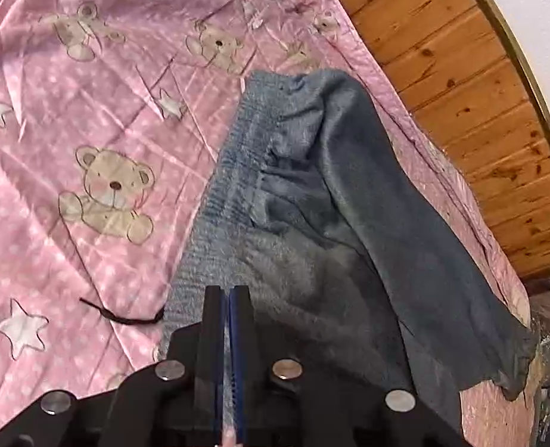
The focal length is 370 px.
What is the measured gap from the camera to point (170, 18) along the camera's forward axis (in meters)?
0.273

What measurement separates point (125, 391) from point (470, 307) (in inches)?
18.98

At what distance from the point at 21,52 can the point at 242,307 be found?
21.1cm

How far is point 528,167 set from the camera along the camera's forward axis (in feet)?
1.839

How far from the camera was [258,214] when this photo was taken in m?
0.258

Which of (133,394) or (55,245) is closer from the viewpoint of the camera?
(133,394)

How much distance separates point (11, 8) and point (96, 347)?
0.761 feet

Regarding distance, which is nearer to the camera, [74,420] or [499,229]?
[74,420]

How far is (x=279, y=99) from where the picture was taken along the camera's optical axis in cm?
29.3

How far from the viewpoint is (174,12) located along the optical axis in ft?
0.903

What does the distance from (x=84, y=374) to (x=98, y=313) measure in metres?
0.035

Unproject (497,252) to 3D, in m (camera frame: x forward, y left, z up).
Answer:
(0.687, -0.485, -0.068)

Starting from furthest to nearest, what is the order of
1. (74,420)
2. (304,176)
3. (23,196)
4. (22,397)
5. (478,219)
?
(478,219)
(304,176)
(23,196)
(22,397)
(74,420)

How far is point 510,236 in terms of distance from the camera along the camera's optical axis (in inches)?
28.29

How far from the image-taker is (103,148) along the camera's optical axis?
0.674 feet

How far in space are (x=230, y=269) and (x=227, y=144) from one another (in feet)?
0.320

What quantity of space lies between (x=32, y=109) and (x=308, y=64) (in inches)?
12.30

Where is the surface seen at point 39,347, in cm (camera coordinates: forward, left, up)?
(14.8, 11.5, -6.5)

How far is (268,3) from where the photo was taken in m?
0.373

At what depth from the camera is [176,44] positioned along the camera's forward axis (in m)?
0.270

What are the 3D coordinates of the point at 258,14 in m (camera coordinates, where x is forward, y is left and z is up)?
(0.358, 0.011, 0.230)

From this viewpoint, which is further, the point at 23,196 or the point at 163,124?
the point at 163,124

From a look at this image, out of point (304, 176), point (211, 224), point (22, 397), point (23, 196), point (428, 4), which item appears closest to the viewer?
point (22, 397)
